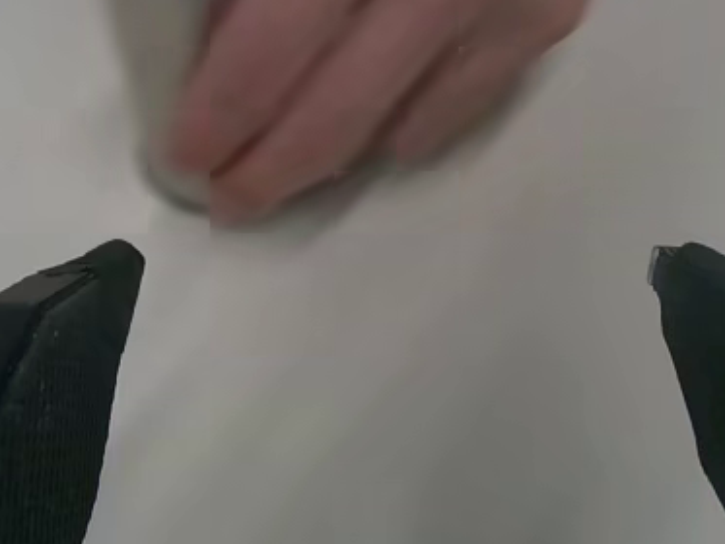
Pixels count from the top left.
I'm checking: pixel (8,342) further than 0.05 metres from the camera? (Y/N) Y
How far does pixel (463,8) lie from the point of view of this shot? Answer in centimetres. It's about 16.8 centimetres away.
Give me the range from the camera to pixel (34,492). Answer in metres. About 0.070 metres.
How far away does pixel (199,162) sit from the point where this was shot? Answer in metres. The depth is 0.185 metres.
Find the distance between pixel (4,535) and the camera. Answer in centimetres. I'd estimate 6.5 centimetres.
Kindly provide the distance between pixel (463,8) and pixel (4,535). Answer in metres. ~0.141 metres
